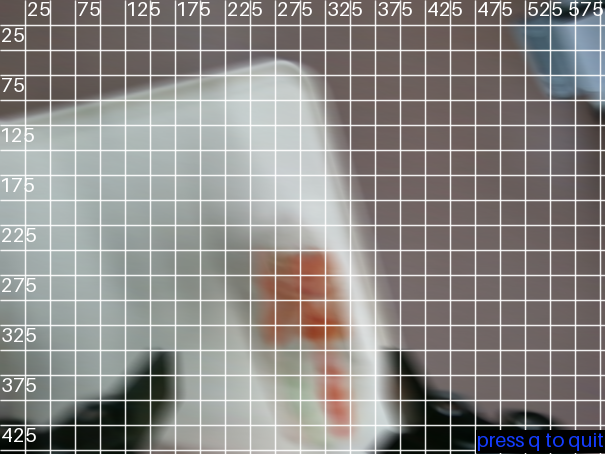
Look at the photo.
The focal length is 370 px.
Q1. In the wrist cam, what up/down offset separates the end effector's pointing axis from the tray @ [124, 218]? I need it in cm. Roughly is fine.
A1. Looks like 5 centimetres up.

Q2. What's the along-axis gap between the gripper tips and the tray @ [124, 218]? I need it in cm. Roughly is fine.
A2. Around 11 centimetres to go.

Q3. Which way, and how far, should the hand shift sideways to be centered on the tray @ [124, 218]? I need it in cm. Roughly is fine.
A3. It comes to 12 centimetres to the left.

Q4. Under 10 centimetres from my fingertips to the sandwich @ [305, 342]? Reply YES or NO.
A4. YES.

